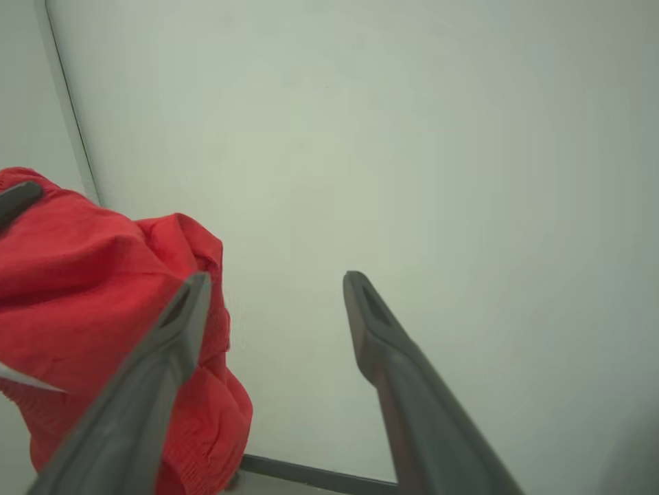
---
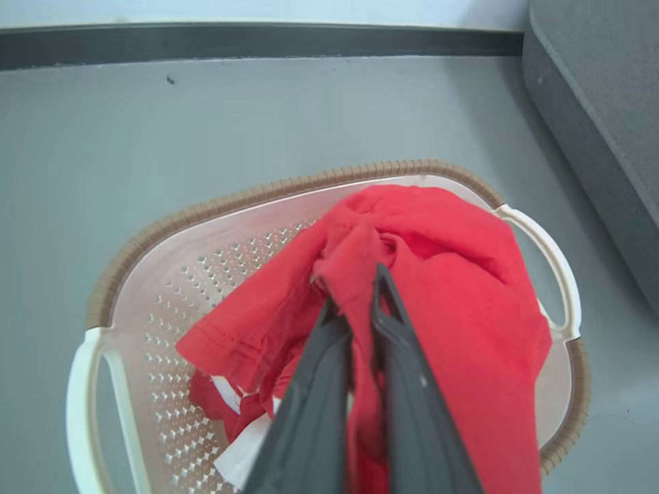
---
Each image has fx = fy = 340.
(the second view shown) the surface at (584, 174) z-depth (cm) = 40.8
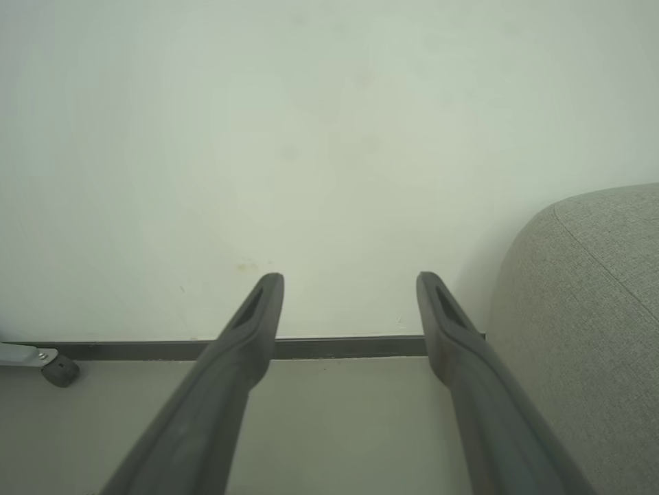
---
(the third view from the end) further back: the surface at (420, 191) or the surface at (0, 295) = surface at (420, 191)
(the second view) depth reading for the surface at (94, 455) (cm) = 14.1
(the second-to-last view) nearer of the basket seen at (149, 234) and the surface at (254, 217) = basket seen at (149, 234)
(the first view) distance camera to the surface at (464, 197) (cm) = 50.1
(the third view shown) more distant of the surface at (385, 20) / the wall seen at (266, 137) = wall seen at (266, 137)
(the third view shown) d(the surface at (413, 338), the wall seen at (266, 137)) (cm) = 38.2
